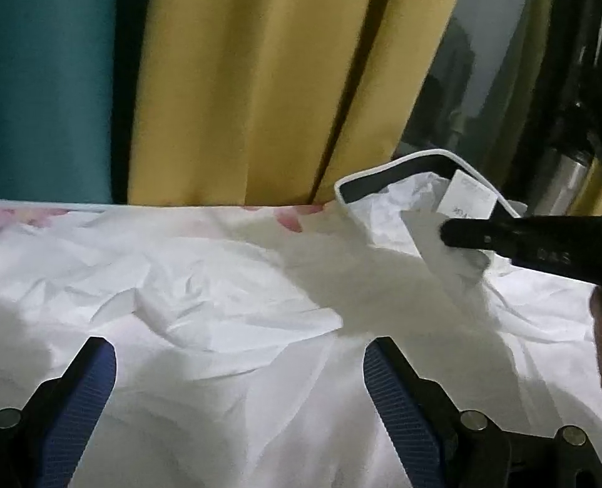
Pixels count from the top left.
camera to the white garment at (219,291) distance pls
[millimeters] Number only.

299

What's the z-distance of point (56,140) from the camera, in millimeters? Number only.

310

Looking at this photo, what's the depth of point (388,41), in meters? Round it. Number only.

0.36

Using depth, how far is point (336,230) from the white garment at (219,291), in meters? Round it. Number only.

0.20

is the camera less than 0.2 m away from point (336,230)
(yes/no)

no

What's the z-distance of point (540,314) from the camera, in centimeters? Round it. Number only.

38

